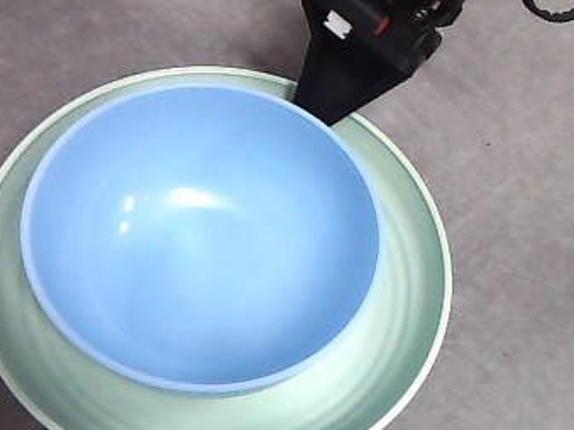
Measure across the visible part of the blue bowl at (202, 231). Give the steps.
Real size ≈ 13.8 cm
Edges: (22, 238), (378, 238)
Size in the image = 378 - 22 = 356 px
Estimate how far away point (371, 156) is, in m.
0.38
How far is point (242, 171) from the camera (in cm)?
35.4
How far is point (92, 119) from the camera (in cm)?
30.2
